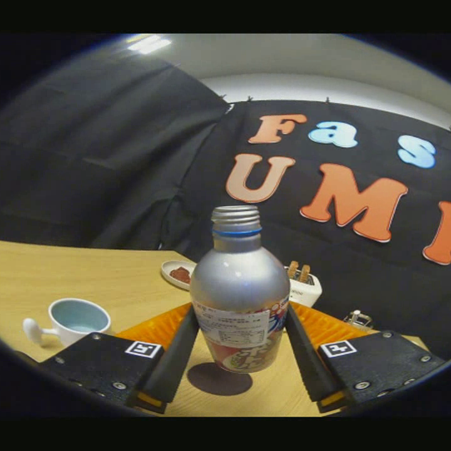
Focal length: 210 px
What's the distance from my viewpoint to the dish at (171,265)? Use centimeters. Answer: 64.2 cm.
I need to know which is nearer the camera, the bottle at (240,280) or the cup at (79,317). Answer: The bottle.
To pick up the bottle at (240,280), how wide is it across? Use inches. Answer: 2.3 in.
